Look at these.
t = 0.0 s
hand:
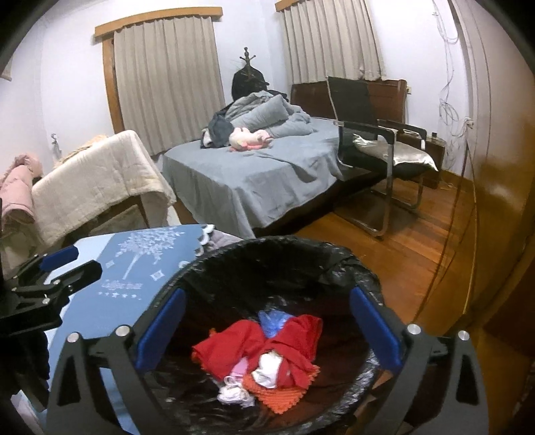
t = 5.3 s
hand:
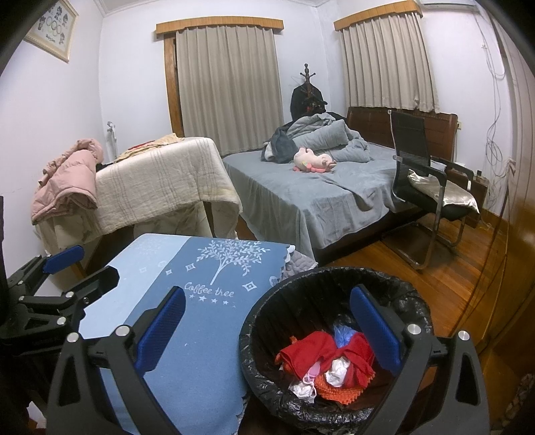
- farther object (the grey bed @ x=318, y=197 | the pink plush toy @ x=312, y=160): pink plush toy
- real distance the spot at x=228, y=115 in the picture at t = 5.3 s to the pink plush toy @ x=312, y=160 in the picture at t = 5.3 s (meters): 1.823
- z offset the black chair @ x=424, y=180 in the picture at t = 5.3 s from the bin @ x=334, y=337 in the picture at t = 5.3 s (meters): 0.633
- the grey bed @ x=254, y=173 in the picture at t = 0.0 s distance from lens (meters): 0.926
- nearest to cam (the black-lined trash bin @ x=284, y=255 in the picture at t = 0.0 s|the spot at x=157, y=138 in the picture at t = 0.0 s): black-lined trash bin @ x=284, y=255 in the picture at t = 0.0 s
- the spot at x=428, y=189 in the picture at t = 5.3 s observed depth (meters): 0.894
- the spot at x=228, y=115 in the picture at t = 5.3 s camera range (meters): 2.488
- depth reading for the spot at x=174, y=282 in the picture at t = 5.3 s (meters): 0.477
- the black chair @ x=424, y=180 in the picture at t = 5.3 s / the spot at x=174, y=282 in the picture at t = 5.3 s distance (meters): 1.440
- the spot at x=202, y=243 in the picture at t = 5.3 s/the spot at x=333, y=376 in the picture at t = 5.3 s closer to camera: spot at x=333, y=376 in the picture at t = 5.3 s
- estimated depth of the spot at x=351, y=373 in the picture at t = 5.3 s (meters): 0.292
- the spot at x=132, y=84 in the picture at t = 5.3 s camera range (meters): 1.734
